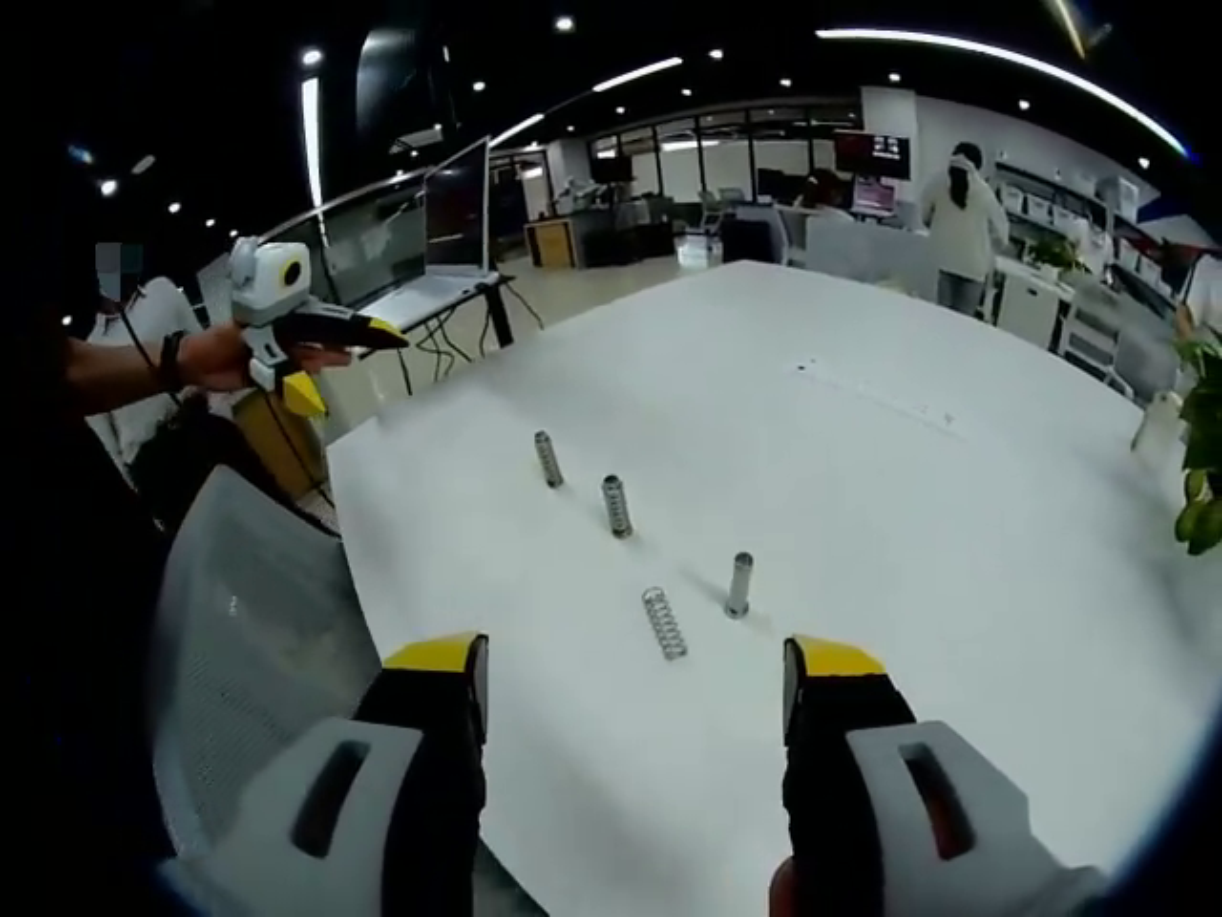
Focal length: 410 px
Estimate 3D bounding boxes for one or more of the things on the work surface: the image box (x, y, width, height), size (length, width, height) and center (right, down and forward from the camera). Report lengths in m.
1. metal bolt: [726, 552, 28, 67]; [0.013, 0.013, 0.057]; [0.081, 0.084, 0.237] m
2. metal spring: [601, 474, 33, 65]; [0.016, 0.008, 0.057]; [0.006, 0.042, 0.309] m

